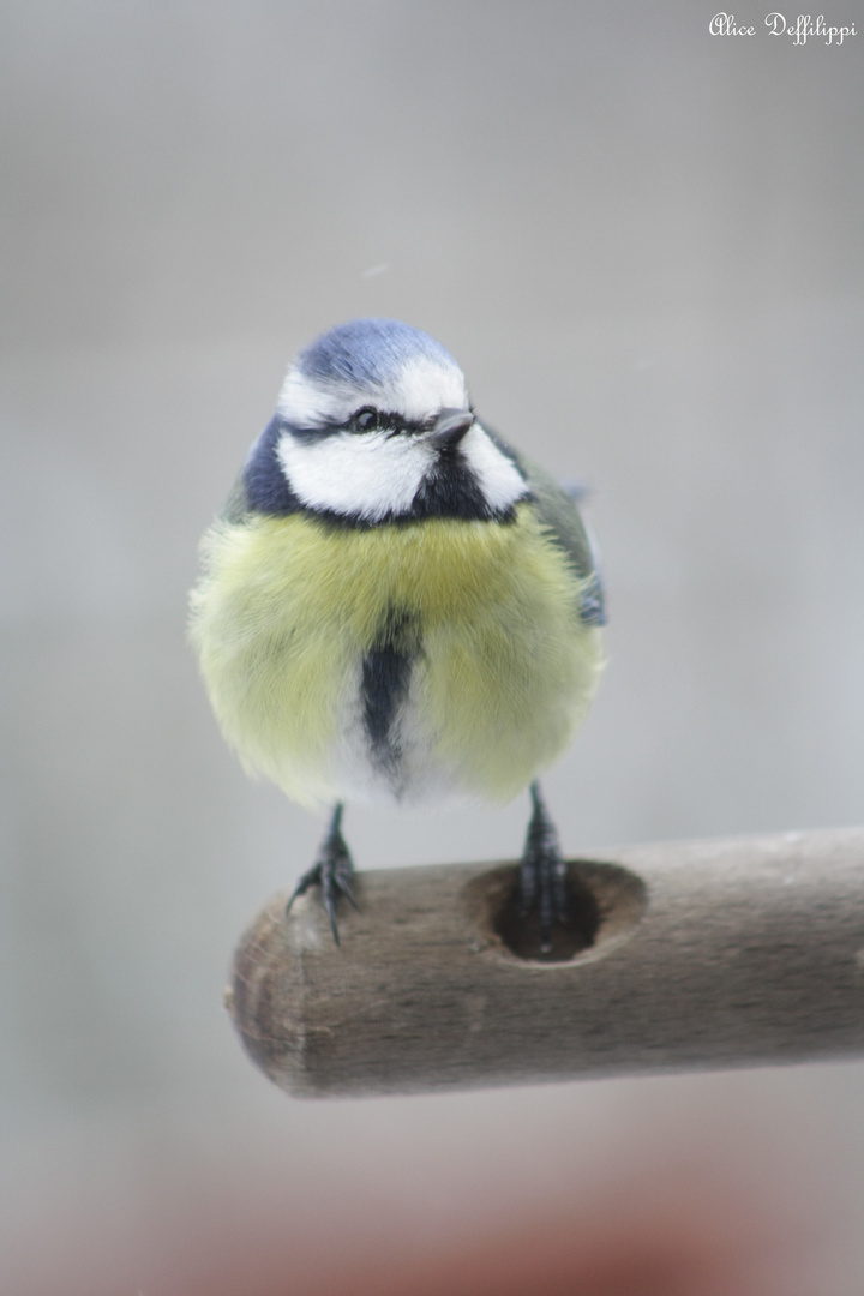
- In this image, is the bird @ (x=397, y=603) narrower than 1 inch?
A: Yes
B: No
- B
